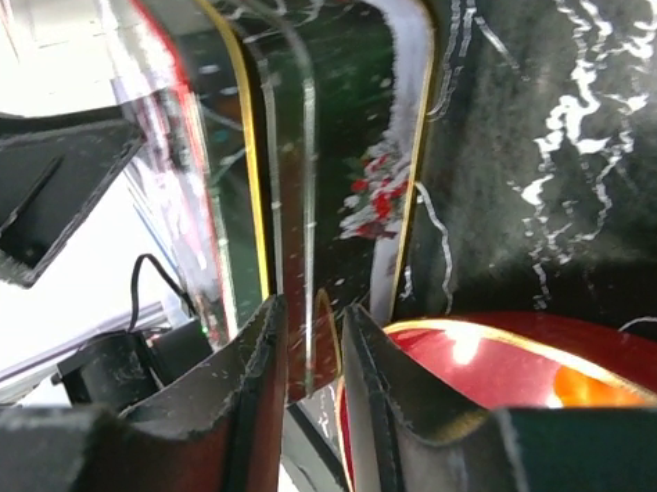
<question>distance camera the point at (35, 365)
Tell me briefly.</question>
<answer>The depth of the point at (35, 365) is 32.5 inches.</answer>
<question>From the point at (595, 64), how far is the point at (506, 69)? Tell me briefly.</question>
<answer>Taking depth into account, the point at (595, 64) and the point at (506, 69) are 1.0 inches apart.</answer>
<question>Find how much deeper the point at (548, 384) is than the point at (506, 69) in this image. Tell me briefly.</question>
<answer>The point at (548, 384) sits deeper in the scene than the point at (506, 69), by 1.0 inches.</answer>
<question>Could you work out the distance between the point at (35, 365) and the point at (300, 481)? Tell me briefly.</question>
<answer>distance from the point at (35, 365) to the point at (300, 481) is roughly 21.2 inches</answer>
<question>distance camera the point at (300, 481)
Tell me briefly.</question>
<answer>From where the picture was taken, the point at (300, 481) is about 19.6 inches away.</answer>
